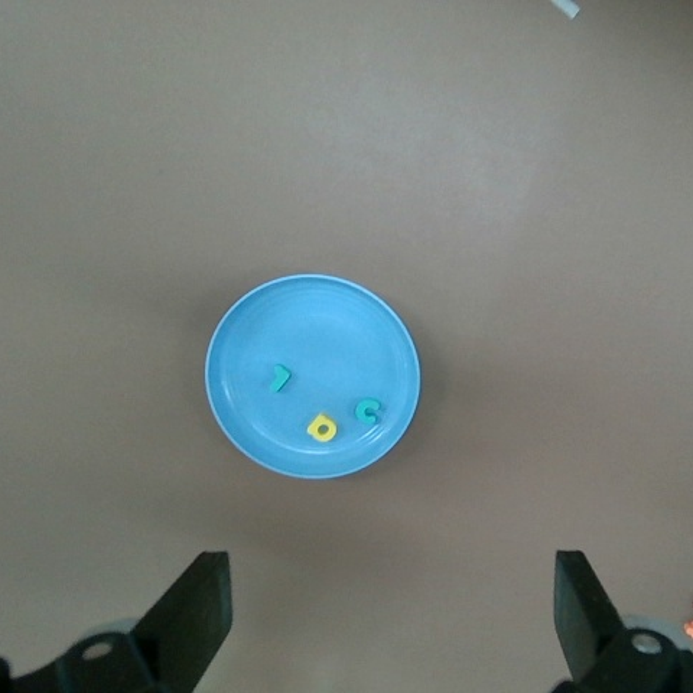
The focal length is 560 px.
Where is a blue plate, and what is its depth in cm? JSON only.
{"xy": [311, 352], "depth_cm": 53.7}
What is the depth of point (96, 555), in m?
0.572
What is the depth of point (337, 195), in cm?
50.8
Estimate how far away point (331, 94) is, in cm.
48.8
